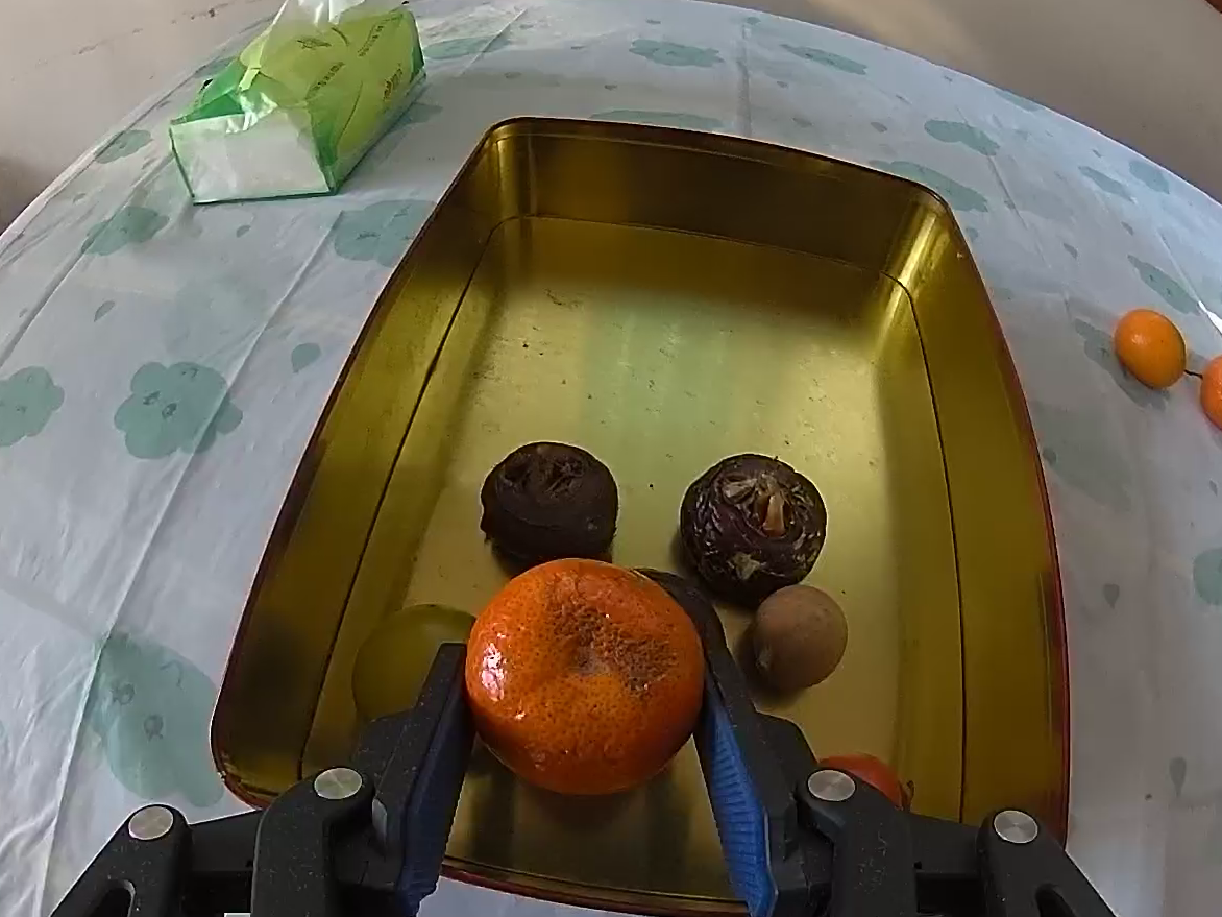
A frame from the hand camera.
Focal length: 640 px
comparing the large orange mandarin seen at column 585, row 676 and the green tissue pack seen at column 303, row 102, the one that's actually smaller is the large orange mandarin.
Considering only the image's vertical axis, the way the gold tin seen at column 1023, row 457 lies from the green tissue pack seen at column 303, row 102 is down.
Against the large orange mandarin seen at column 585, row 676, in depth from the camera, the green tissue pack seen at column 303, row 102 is farther.
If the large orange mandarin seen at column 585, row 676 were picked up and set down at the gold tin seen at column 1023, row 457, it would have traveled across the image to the right.
